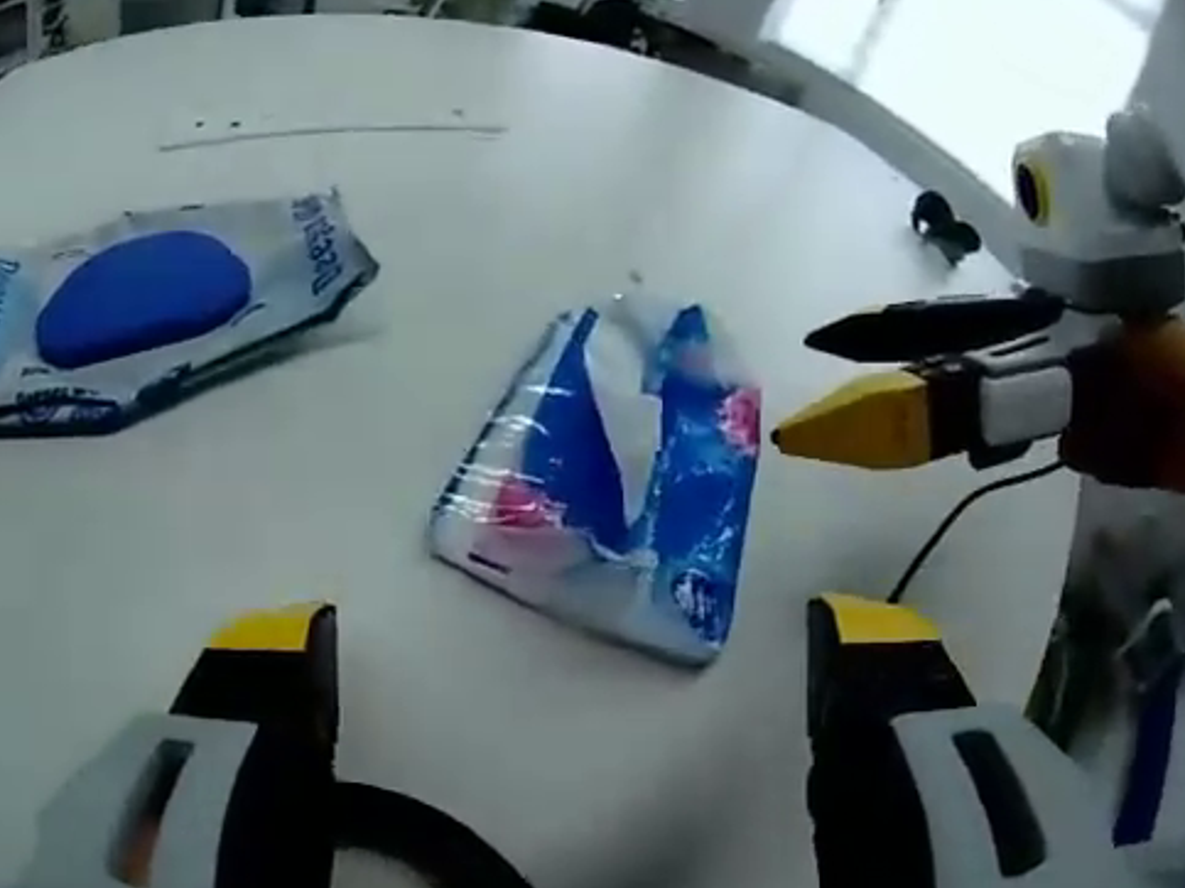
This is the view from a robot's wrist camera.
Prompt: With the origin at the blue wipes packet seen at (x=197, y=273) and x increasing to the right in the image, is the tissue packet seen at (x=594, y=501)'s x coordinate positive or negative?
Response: positive

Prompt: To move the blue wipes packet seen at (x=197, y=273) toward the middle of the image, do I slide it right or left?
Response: right

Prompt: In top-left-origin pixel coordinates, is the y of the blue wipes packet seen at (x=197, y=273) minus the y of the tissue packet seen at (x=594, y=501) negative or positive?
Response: negative

